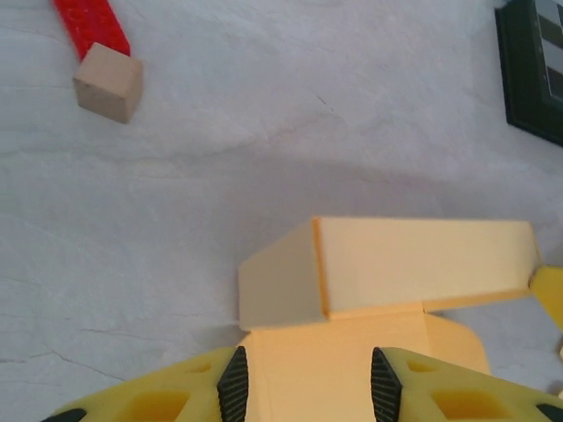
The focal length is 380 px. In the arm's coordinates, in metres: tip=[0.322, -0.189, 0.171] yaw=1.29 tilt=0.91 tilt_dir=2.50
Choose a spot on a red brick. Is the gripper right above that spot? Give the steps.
Red brick: pixel (88, 17)
Spot straight below the gripper: (197, 371)
Gap right in the image ~ -0.094 m
Gap up in the image ~ 0.210 m
Image right, in the arm's axes = (cos(yaw), sin(yaw)) = (cos(1.29), sin(1.29)) = (0.277, 0.961)
Image up, in the arm's axes = (-sin(yaw), cos(yaw)) = (-0.961, 0.277)
Move = gap right * image right + gap up * image up = -0.094 * (0.277, 0.961) + 0.210 * (-0.961, 0.277) = (-0.228, -0.032) m
New position = tip + move = (0.322, -0.189) + (-0.228, -0.032) = (0.094, -0.221) m
Length of the move = sqrt((-0.228)**2 + (-0.032)**2) = 0.230 m
Lined up (within 0.02 m)? 0.230 >= 0.02, so no
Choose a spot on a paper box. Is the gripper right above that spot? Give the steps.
Paper box: pixel (419, 250)
Spot straight below the gripper: (197, 371)
Gap right in the image ~ 0.078 m
Gap up in the image ~ 0.052 m
Image right, in the arm's axes = (cos(yaw), sin(yaw)) = (cos(1.29), sin(1.29)) = (0.277, 0.961)
Image up, in the arm's axes = (-sin(yaw), cos(yaw)) = (-0.961, 0.277)
Move = gap right * image right + gap up * image up = 0.078 * (0.277, 0.961) + 0.052 * (-0.961, 0.277) = (-0.028, 0.089) m
New position = tip + move = (0.322, -0.189) + (-0.028, 0.089) = (0.294, -0.100) m
Length of the move = sqrt((-0.028)**2 + 0.089**2) = 0.093 m
Lined up (within 0.02 m)? 0.093 >= 0.02, so no
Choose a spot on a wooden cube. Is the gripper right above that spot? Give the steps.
Wooden cube: pixel (109, 82)
Spot straight below the gripper: (197, 371)
Gap right in the image ~ -0.073 m
Gap up in the image ~ 0.159 m
Image right, in the arm's axes = (cos(yaw), sin(yaw)) = (cos(1.29), sin(1.29)) = (0.277, 0.961)
Image up, in the arm's axes = (-sin(yaw), cos(yaw)) = (-0.961, 0.277)
Move = gap right * image right + gap up * image up = -0.073 * (0.277, 0.961) + 0.159 * (-0.961, 0.277) = (-0.173, -0.026) m
New position = tip + move = (0.322, -0.189) + (-0.173, -0.026) = (0.149, -0.215) m
Length of the move = sqrt((-0.173)**2 + (-0.026)**2) = 0.175 m
Lined up (within 0.02 m)? 0.175 >= 0.02, so no
